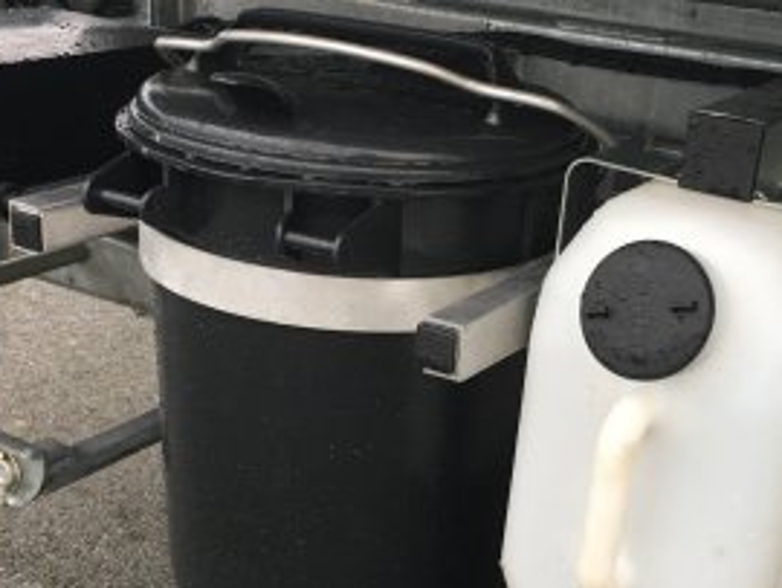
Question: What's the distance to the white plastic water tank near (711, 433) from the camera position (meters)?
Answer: 1.31 meters

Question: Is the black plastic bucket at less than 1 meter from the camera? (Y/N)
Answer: N

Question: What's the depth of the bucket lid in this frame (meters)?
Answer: 1.53 meters

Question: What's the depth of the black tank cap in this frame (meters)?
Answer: 1.30 meters

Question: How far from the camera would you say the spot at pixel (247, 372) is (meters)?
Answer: 1.64 meters

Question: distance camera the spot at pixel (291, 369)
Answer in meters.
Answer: 1.62 meters

